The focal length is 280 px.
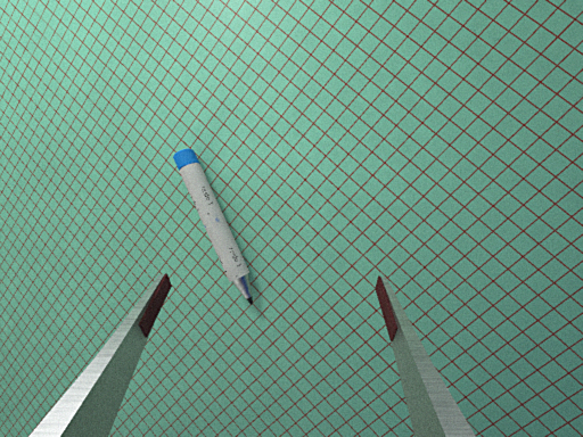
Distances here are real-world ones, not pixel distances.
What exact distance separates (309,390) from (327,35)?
0.874ft

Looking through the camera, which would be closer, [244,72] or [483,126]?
[483,126]

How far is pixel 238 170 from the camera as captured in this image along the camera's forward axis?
0.735ft

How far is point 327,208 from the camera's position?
0.679 ft

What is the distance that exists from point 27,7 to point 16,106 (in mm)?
94

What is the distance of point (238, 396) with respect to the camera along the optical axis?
0.239 metres

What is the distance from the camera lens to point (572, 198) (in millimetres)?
167

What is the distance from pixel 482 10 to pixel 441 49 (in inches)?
1.17

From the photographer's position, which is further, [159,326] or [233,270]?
[159,326]

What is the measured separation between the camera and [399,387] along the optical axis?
0.664 feet

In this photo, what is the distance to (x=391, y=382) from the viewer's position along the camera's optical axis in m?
0.204

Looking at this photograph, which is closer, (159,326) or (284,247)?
(284,247)

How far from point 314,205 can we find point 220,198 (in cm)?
7.9

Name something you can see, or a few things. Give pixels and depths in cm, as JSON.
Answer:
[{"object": "marker", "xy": [214, 221], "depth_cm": 21.5}]

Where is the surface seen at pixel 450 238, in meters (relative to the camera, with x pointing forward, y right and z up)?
(0.186, 0.105, -0.013)

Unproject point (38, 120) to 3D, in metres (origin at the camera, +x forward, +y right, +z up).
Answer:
(0.278, -0.251, 0.098)

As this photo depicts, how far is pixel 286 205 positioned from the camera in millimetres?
215

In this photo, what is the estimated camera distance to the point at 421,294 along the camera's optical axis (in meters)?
0.194
